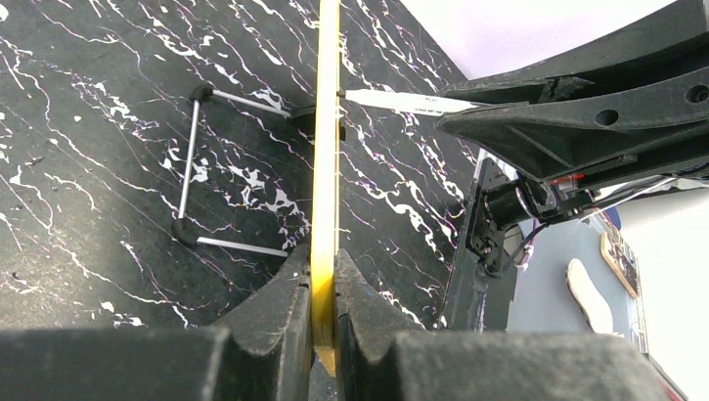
1. Which one's nearer, the surface at (x=80, y=127) or the surface at (x=229, y=173)? Use a full sentence.
Between the surface at (x=80, y=127) and the surface at (x=229, y=173), the one closer to the camera is the surface at (x=80, y=127).
2. Which one's nearer, the surface at (x=684, y=205) or the tabletop at pixel (x=67, y=112)? Use a full sentence.
Between the surface at (x=684, y=205) and the tabletop at pixel (x=67, y=112), the one closer to the camera is the tabletop at pixel (x=67, y=112).
3. Which one's nearer, the surface at (x=599, y=259) or the surface at (x=29, y=86)? Use a full sentence.
Between the surface at (x=599, y=259) and the surface at (x=29, y=86), the one closer to the camera is the surface at (x=29, y=86).
4. Which one's nearer, the surface at (x=41, y=282) or the surface at (x=129, y=98)? Use a full sentence.
Between the surface at (x=41, y=282) and the surface at (x=129, y=98), the one closer to the camera is the surface at (x=41, y=282).
